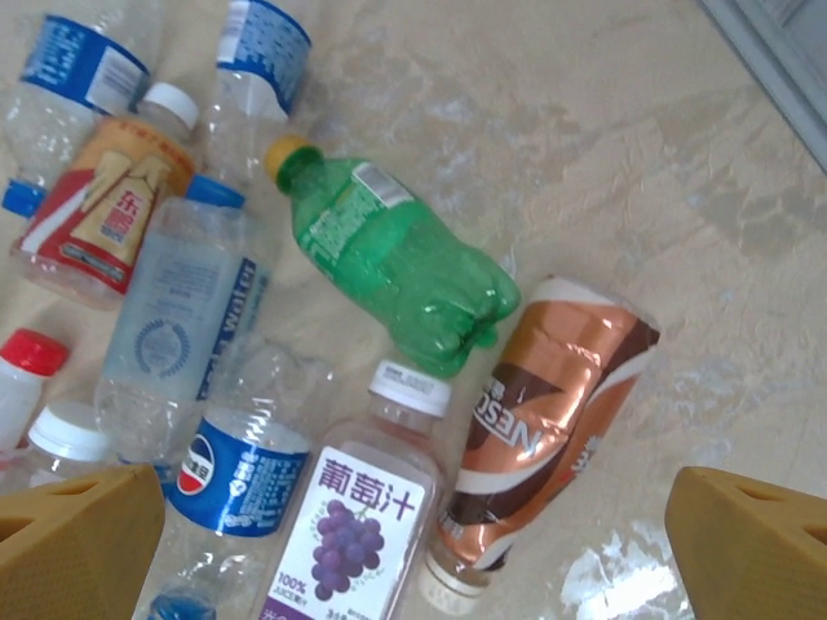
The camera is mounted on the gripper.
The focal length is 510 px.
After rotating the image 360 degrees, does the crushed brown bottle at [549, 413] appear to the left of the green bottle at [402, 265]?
no
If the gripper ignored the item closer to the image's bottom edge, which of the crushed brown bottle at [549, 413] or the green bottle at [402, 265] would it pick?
the green bottle
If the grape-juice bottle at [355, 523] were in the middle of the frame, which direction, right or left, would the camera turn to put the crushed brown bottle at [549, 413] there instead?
right
